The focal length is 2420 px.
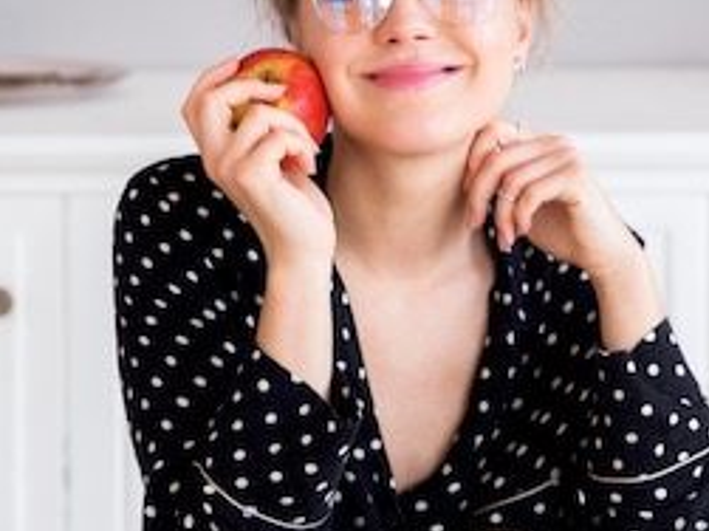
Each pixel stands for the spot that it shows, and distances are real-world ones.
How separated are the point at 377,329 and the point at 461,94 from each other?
20 cm

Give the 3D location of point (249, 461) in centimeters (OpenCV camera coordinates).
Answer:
(-7, 13, 162)

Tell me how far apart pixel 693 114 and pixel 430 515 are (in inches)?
41.5

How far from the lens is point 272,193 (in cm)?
167

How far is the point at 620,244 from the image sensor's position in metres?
1.71

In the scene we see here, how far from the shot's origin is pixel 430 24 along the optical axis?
1.73m

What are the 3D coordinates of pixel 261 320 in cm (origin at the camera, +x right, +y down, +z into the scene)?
(-6, 4, 166)

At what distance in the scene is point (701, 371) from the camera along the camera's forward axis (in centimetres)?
266

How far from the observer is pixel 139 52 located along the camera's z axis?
3216 millimetres

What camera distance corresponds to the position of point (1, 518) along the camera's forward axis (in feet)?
8.88

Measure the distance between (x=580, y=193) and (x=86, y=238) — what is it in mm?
1077

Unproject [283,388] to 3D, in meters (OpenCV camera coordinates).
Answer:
(-0.05, 0.08, 1.63)

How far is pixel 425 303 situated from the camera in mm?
1852

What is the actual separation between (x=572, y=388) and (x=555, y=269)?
0.10 m

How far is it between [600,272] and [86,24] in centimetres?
162

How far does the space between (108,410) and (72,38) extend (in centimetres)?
71

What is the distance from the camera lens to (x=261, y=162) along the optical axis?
65.7 inches

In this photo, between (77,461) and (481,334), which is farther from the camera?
(77,461)

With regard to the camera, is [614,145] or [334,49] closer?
[334,49]

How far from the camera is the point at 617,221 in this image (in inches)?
67.8
